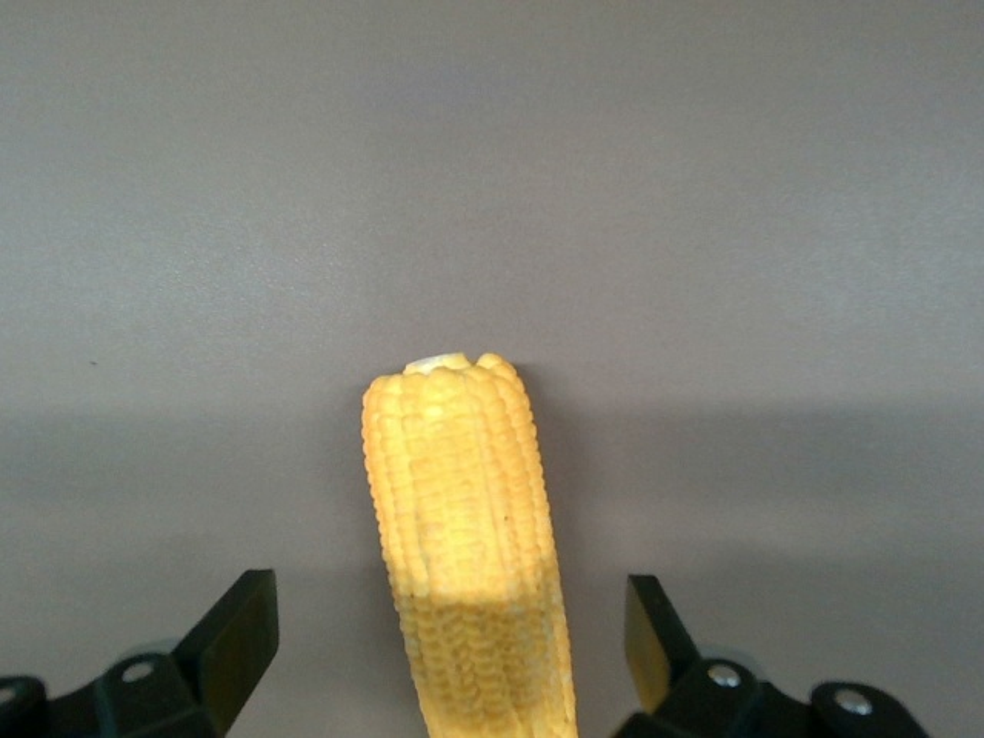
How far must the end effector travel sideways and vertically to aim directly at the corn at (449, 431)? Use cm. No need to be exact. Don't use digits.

left zero centimetres, up four centimetres

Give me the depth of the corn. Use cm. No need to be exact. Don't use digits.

sixteen centimetres

